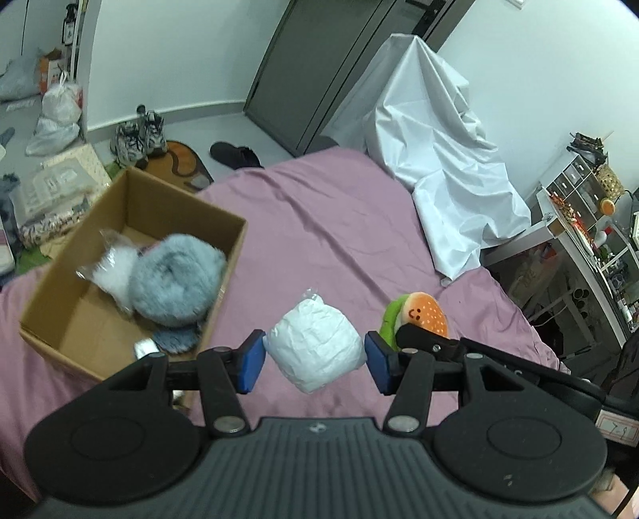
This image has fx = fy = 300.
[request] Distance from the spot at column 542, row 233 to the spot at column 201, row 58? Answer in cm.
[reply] 136.1 cm
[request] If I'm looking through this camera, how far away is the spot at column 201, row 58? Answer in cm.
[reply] 96.2 cm
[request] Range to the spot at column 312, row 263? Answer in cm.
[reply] 40.4 cm
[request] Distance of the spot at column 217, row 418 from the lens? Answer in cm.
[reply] 6.2 cm
